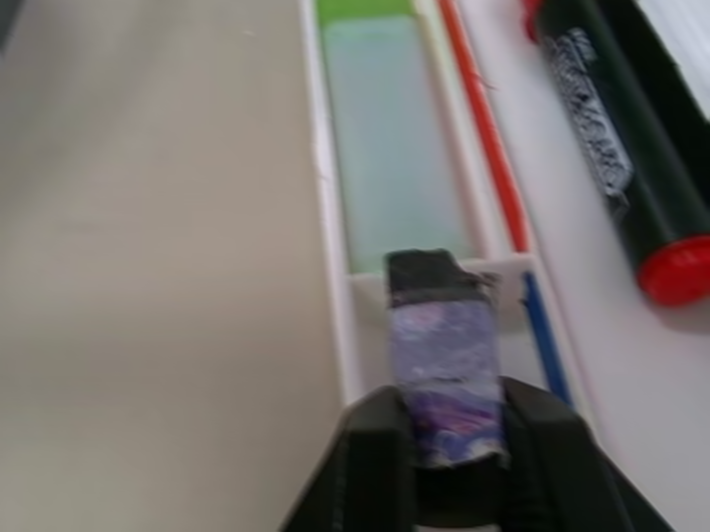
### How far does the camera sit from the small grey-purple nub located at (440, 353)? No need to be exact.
9 centimeters

